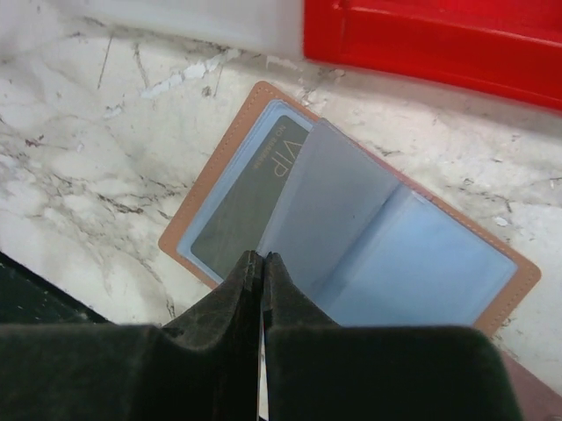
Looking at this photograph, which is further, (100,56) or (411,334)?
(100,56)

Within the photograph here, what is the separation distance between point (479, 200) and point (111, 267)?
0.659 feet

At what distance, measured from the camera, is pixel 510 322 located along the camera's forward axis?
0.17m

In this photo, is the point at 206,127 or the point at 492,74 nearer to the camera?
the point at 492,74

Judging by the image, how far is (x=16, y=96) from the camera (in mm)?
228

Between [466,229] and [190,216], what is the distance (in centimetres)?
13.8

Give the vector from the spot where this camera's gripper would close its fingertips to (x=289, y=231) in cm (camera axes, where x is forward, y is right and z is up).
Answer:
(1.9, 1.0, 1.0)

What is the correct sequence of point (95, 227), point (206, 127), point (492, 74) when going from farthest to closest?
point (95, 227)
point (206, 127)
point (492, 74)

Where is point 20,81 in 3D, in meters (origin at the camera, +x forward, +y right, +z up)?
(0.226, -0.157, 0.078)

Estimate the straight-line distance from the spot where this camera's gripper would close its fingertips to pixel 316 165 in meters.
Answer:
0.05

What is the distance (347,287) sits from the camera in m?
0.17

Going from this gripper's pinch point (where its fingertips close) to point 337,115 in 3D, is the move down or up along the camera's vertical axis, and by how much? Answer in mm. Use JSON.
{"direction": "up", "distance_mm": 66}

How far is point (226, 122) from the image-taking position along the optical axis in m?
0.20

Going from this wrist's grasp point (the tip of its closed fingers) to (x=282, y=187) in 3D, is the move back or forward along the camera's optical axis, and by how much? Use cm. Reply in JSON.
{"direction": "forward", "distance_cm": 4.0}

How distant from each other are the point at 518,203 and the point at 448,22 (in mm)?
89

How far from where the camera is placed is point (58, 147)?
224mm

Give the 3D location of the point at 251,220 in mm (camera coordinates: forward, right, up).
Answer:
(195, -15, -5)

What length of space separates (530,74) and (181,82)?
0.16 m

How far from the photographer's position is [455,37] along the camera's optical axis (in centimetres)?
13.0

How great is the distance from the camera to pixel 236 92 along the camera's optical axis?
0.20m

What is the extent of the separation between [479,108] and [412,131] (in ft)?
0.10

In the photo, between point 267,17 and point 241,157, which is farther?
point 241,157

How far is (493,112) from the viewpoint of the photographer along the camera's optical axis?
169mm

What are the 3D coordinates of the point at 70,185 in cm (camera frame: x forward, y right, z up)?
(22.4, -12.5, 1.5)

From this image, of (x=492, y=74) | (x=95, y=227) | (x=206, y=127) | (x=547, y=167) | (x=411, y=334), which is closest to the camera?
(x=411, y=334)

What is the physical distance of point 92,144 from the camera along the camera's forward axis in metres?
0.22

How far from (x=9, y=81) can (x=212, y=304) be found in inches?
8.92
